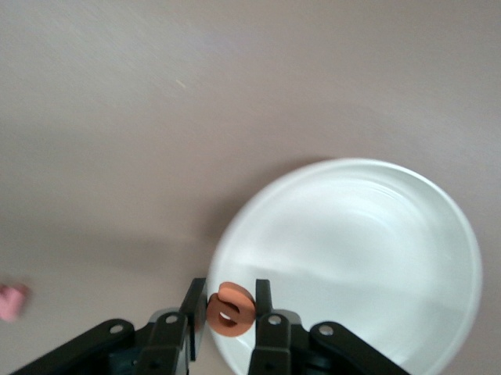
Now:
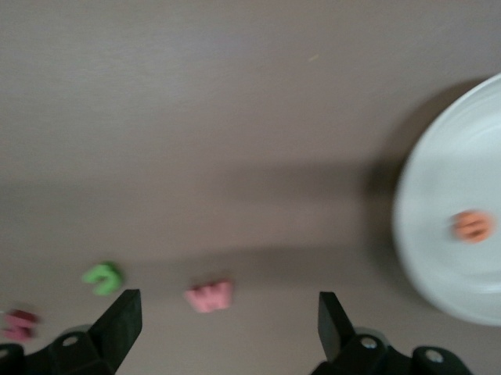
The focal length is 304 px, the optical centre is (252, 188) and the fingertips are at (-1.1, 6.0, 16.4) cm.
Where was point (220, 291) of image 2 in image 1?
[8, 299]
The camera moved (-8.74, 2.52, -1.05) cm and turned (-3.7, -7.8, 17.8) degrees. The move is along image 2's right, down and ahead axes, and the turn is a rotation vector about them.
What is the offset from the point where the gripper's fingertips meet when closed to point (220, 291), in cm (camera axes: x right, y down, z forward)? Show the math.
In image 1: (8, 299)
Lens distortion: small
Corrected for the turn = (8, 299) rotated by (3.7, 7.8, -17.8) degrees = (111, 325)
Disparity in x = 111 − 220 = -109 px
Pixels from centre = 111 − 252 = -141 px
Depth = (focal length × move right − pixels from centre × move ahead) / disparity = (304 × (-8.74) − (-141) × (-1.05)) / (-109) = (-2656.96 − 148.05) / (-109) = -2805.01 / (-109) = 25.7 cm
Right of the camera = (x − centre x) × depth / focal length = (220 − 252) × 25.7 / 304 = -2.7 cm
Down from the camera = (y − centre y) × depth / focal length = (291 − 188) × 25.7 / 304 = 8.7 cm
Offset = (right, down, depth) − fingertips = (-2.7, 8.7, 25.7) − (-1.1, 6.0, 16.4) = (-1.6, 2.7, 9.3) cm
Between the fingers? no
